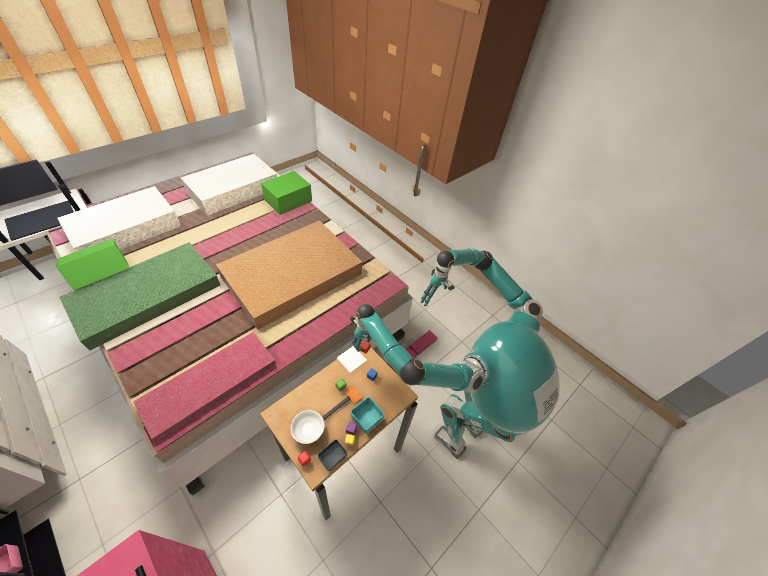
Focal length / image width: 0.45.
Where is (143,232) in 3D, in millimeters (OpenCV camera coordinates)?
(-1543, -356, 2331)

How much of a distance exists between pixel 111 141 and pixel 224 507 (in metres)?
2.49

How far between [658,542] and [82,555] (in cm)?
278.9

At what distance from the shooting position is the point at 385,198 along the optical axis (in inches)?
145.14

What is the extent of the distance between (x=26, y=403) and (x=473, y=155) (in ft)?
9.48

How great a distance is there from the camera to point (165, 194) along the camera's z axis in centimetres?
268.6

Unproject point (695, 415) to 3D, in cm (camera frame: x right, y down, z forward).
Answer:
(203.4, 83.2, 237.2)

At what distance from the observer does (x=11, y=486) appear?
5.216 ft

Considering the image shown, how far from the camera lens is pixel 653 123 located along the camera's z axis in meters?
1.77

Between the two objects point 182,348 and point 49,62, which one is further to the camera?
point 49,62

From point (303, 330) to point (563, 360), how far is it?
2003 millimetres

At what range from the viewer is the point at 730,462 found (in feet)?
5.50

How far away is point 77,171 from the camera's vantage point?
273.0cm

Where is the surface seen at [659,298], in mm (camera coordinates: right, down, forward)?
(1624, 62, 2142)

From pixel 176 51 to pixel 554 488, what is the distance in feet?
12.17

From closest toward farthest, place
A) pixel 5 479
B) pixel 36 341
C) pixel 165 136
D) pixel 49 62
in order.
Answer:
pixel 5 479 < pixel 49 62 < pixel 36 341 < pixel 165 136

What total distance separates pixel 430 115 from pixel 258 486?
2.36 metres

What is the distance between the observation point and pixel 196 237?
2.42m

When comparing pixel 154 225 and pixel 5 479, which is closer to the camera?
pixel 5 479

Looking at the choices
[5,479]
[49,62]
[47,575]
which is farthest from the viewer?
[49,62]

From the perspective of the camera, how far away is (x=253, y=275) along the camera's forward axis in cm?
210.4

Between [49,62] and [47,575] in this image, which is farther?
[49,62]

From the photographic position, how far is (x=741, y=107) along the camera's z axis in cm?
152.3
